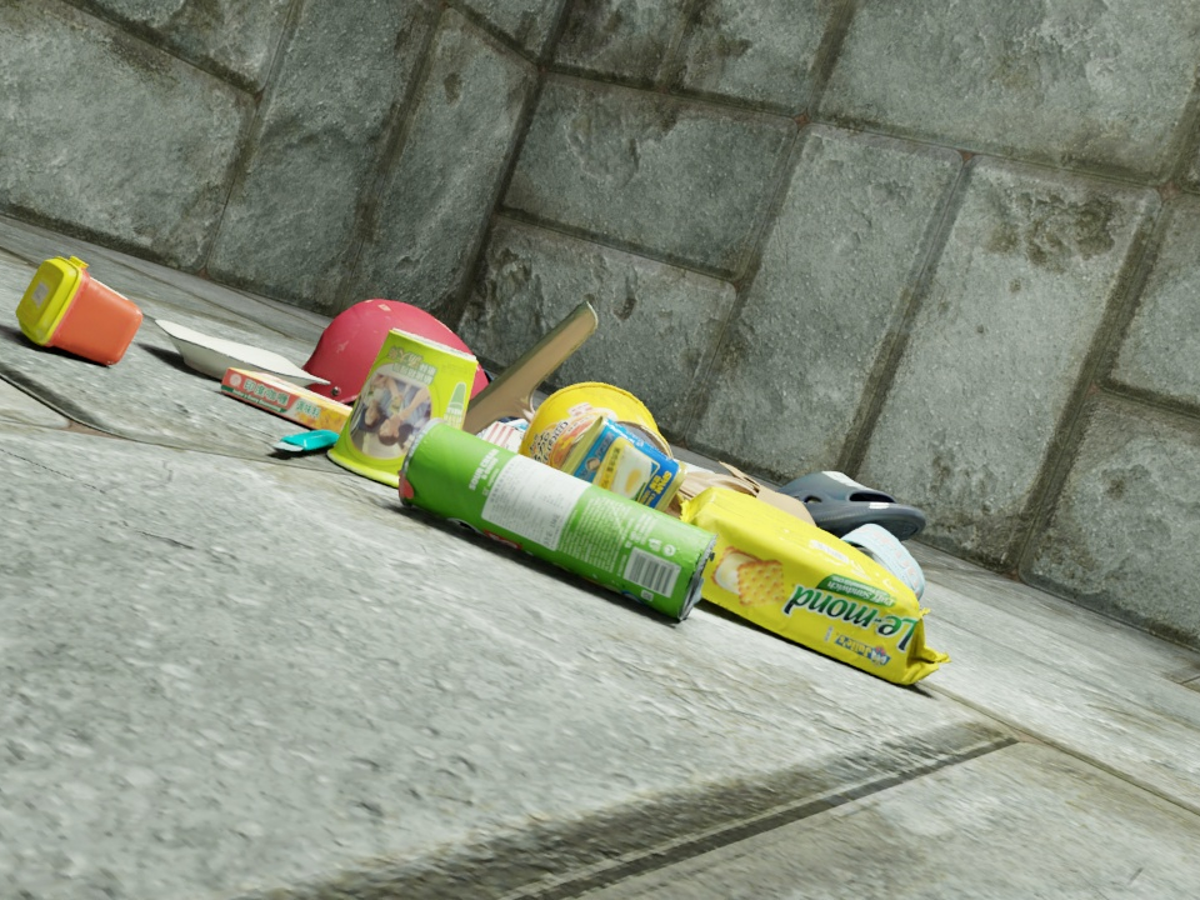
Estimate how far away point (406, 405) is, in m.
0.930
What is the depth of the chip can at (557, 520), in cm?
84.8
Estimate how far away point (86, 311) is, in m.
0.981
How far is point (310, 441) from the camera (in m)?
0.965
